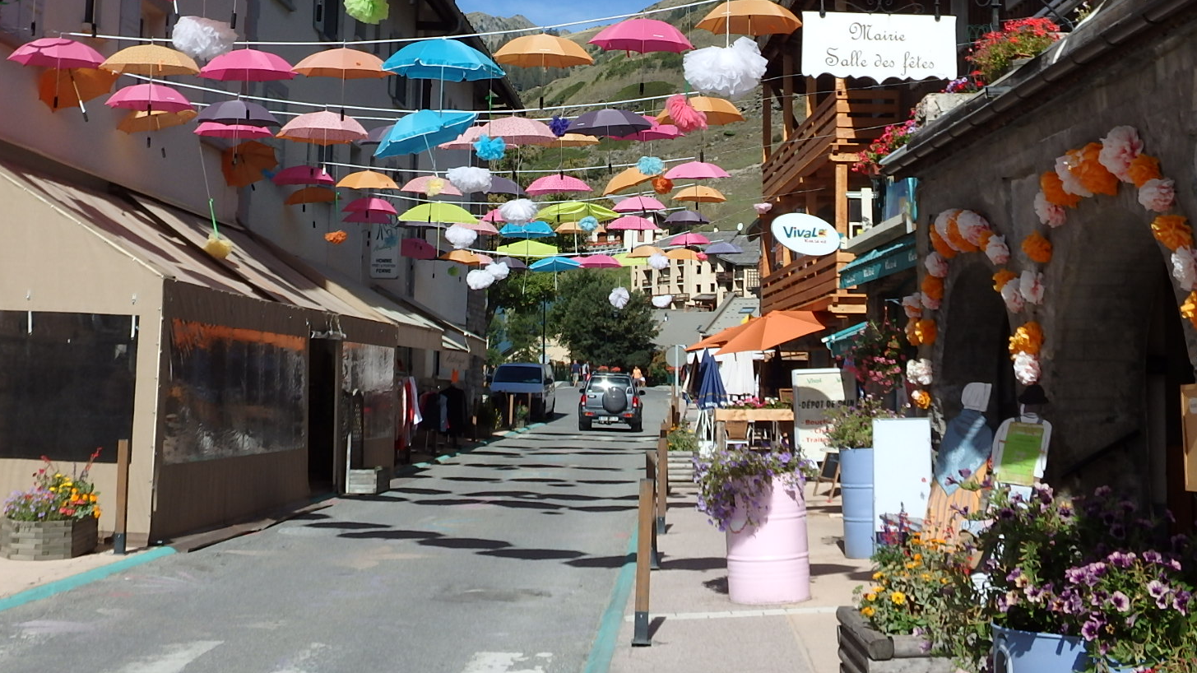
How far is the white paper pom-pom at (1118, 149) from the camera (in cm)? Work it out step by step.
Edges: (1132, 126), (1108, 171)
Real size: about 30.6 cm
Size in pixels = sqrt((1132 - 1108)^2 + (171 - 126)^2) = 51 px
Focal length: about 1410 px
Depth = focal length * real size / size in pixels = 1410 * 30.6 / 51 = 846.0 cm
